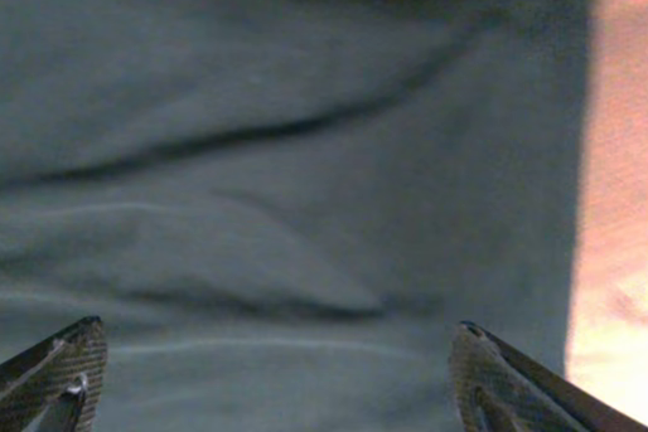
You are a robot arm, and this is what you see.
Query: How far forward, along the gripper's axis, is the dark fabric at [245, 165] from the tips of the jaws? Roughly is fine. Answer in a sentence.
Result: Ignoring sideways offset, the dark fabric at [245, 165] is ahead of the fingertips along the tool axis by 15 centimetres.
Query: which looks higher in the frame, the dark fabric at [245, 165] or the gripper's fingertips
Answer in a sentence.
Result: In the frame, the dark fabric at [245, 165] appears higher than the gripper's fingertips.
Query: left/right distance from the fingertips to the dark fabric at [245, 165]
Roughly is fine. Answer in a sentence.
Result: With respect to the gripper tips, the lateral displacement of the dark fabric at [245, 165] is 2 centimetres to the left.
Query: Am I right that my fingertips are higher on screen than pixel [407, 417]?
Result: Yes.
